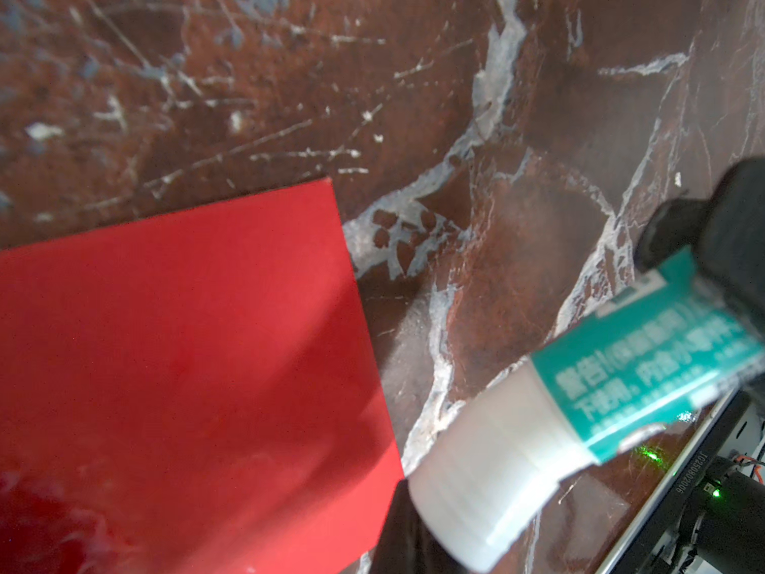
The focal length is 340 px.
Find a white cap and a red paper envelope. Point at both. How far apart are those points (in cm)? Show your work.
White cap: pixel (494, 468), depth ≈ 6.7 cm
Red paper envelope: pixel (166, 451), depth ≈ 7.7 cm
Difference across the image ≈ 7.2 cm
Depth difference = 7.7 − 6.7 = 1.0 cm
Distance = √(difference across the image² + depth difference²) = √(7.2² + 1.0²) = 7.3 cm
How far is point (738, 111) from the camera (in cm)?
17.4
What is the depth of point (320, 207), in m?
0.084
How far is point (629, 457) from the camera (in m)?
0.200
